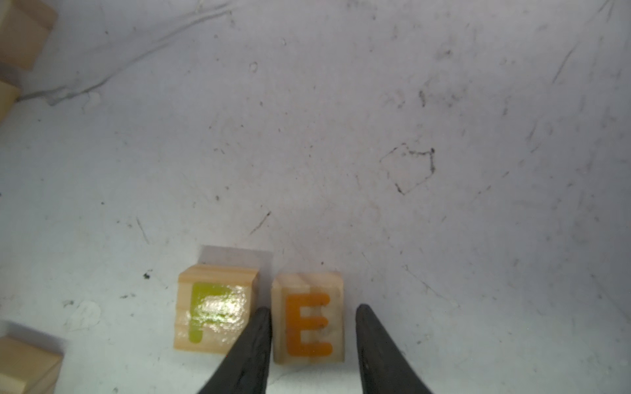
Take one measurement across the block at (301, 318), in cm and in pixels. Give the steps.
True size ≈ 2.8 cm
Opposite edges: (272, 319), (343, 317)
Size in pixels = √((343 - 272)² + (319 - 317)²) = 71 px
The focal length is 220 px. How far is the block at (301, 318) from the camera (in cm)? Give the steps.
Depth = focal length · true size / size in pixels = 220 · 2.8 / 71 = 8.7 cm
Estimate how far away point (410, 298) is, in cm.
10.2
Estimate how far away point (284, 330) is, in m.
0.09
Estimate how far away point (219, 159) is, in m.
0.10
